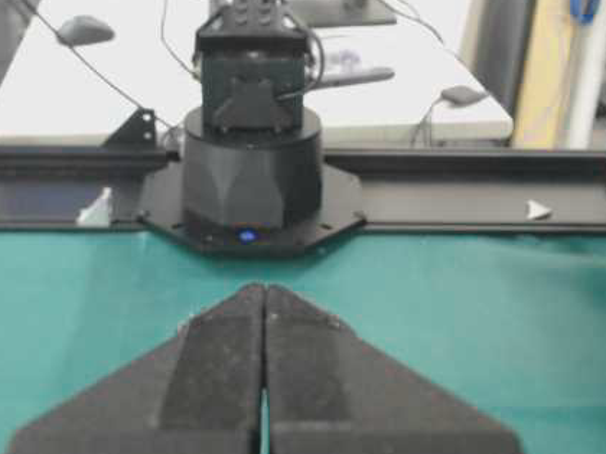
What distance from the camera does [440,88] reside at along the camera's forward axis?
1230 millimetres

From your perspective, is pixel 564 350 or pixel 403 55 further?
pixel 403 55

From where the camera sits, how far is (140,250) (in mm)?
798

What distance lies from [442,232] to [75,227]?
32.6cm

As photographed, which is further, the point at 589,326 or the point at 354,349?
the point at 589,326

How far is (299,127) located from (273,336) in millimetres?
674

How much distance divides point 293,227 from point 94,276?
174 millimetres

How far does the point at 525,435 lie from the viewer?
1.956 feet

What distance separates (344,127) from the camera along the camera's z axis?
1.104m

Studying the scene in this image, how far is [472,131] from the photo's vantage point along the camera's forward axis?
1.142 m

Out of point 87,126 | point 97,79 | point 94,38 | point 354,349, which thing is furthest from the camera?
point 94,38

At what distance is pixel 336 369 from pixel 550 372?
1.899 feet

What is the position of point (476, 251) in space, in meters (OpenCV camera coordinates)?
(0.150, 0.021, 0.817)

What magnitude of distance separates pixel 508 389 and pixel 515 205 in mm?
303

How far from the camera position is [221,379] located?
0.109 metres

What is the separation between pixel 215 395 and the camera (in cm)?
10.4

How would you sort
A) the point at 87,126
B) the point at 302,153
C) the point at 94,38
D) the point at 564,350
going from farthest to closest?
the point at 94,38 > the point at 87,126 > the point at 302,153 > the point at 564,350

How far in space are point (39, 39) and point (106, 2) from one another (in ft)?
0.758

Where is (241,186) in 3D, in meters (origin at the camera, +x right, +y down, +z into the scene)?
(-0.051, -0.034, 0.782)

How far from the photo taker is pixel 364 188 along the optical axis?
3.064 ft

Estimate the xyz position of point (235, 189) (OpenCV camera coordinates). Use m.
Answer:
(-0.056, -0.031, 0.784)

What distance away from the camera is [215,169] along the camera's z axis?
78.1 cm

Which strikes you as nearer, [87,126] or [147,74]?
[87,126]
